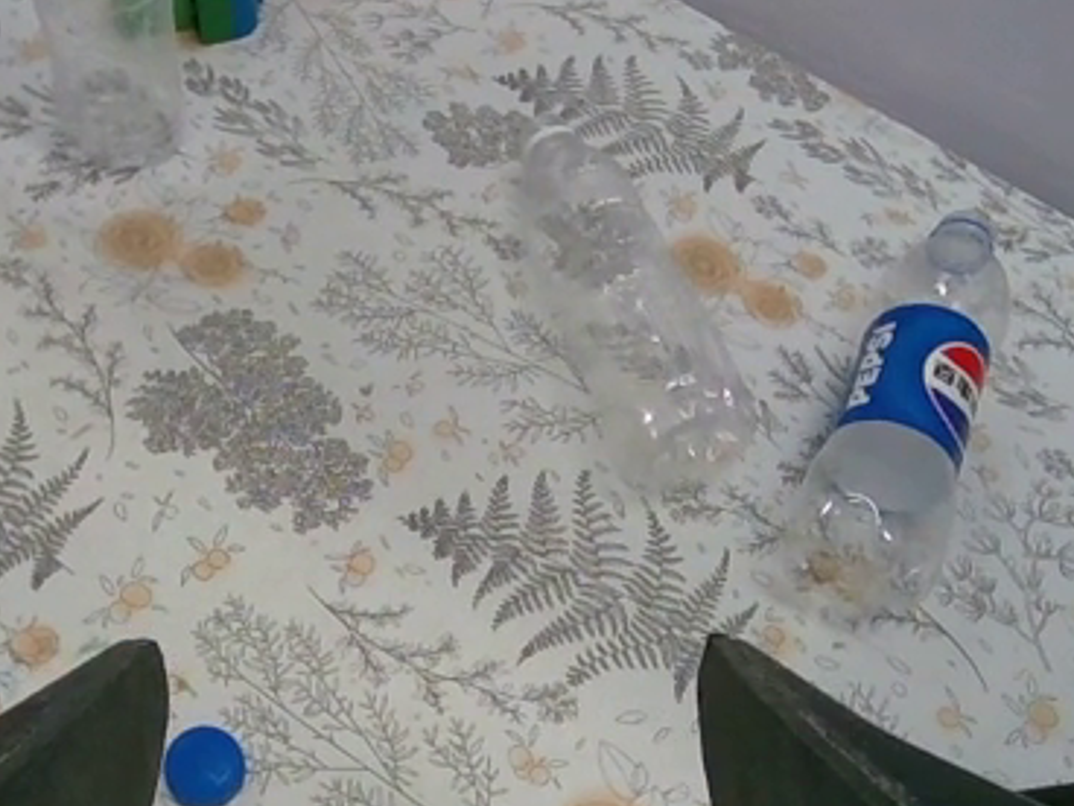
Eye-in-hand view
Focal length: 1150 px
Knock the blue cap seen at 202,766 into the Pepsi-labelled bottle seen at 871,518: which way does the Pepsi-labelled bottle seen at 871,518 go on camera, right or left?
right
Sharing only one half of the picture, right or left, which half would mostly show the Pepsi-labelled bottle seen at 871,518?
right
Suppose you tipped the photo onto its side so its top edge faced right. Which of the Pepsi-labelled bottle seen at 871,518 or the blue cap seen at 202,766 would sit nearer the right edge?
the Pepsi-labelled bottle
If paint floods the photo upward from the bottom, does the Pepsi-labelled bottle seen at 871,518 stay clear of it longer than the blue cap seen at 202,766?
yes
